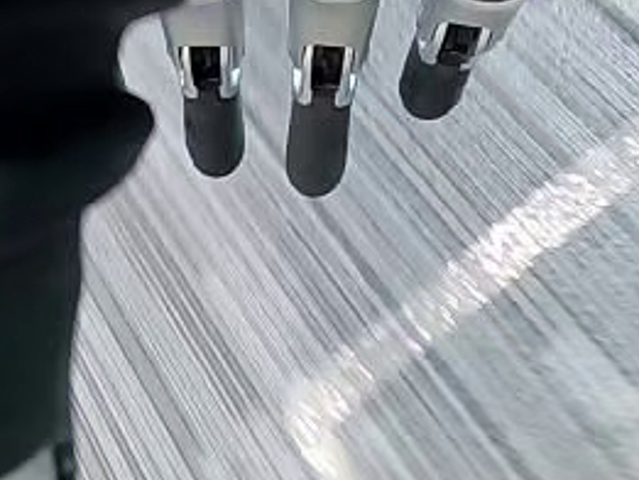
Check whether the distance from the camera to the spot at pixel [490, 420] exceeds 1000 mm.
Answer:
no
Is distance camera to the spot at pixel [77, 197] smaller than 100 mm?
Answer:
yes
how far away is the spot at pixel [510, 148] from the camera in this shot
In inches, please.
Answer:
23 in
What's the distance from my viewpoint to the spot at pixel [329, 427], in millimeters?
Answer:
612 mm
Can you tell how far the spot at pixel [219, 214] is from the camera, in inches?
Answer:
26 in
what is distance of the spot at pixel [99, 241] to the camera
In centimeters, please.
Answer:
73 cm
